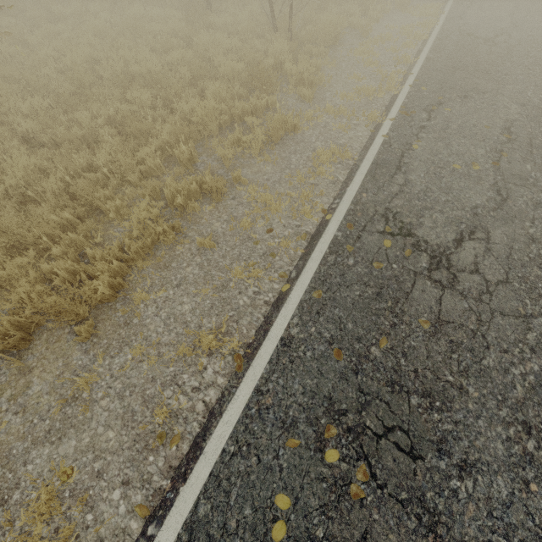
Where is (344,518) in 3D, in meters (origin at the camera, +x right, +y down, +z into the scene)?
(0.68, 2.30, 2.51)

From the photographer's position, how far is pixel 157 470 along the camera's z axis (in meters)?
2.84

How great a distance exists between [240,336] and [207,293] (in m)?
0.85

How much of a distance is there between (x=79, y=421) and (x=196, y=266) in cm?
236

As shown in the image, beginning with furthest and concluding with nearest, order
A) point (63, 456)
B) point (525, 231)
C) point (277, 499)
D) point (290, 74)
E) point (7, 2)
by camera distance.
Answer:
point (7, 2)
point (290, 74)
point (525, 231)
point (63, 456)
point (277, 499)

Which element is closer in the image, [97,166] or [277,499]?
[277,499]

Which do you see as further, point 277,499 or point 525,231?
point 525,231

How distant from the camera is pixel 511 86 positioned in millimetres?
7125

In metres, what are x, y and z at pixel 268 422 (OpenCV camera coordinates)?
(-0.02, 1.65, 2.96)

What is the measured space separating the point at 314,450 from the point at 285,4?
15.3 metres

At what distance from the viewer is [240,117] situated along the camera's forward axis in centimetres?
637

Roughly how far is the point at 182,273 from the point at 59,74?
7.64 m

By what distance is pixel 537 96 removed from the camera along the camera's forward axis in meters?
6.84

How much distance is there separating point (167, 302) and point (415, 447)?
11.4ft

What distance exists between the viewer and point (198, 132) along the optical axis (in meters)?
6.21

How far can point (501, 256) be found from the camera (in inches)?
163

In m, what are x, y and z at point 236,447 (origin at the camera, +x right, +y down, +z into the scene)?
(-0.36, 1.85, 2.84)

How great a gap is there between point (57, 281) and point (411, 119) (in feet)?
25.2

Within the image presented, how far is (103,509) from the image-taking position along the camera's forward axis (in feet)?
8.79

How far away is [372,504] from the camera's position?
8.41ft

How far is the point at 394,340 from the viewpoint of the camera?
135 inches

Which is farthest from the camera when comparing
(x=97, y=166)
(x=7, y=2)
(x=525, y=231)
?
(x=7, y=2)

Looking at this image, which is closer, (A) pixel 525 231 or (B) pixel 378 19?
(A) pixel 525 231
